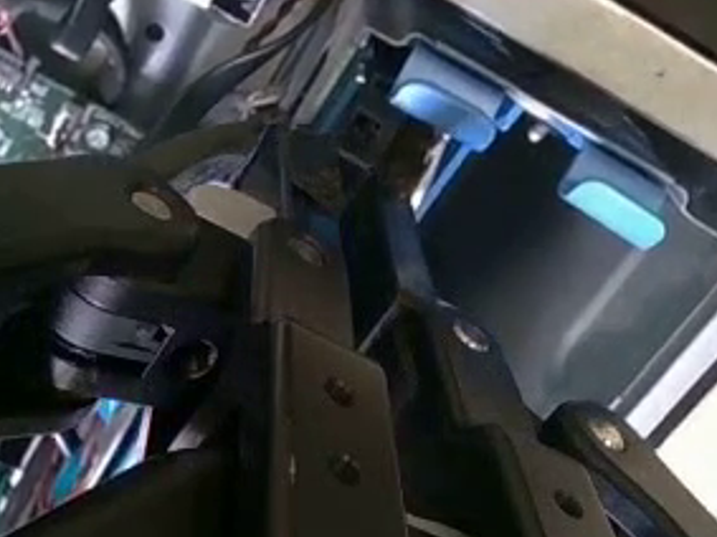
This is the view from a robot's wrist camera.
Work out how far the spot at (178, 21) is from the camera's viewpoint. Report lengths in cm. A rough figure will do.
Looks like 29 cm.
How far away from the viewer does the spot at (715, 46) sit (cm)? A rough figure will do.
The depth is 13 cm.
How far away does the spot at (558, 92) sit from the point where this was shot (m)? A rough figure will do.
The spot at (558, 92) sits about 0.15 m away.
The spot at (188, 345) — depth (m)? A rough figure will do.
Approximately 0.11 m.
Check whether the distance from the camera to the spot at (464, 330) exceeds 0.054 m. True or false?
true
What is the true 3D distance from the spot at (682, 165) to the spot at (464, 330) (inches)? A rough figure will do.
About 2 in.
